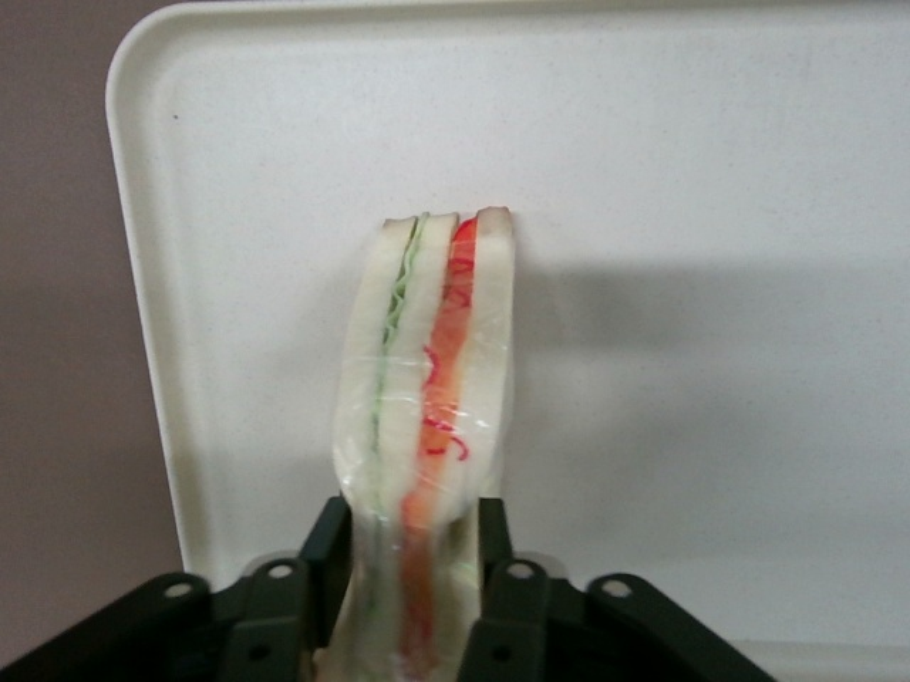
Cam-frame fingertip up/down to face the sandwich at [428, 428] = Up
the sandwich at [428, 428] lateral displacement from the jaws = Right by 0.4 centimeters
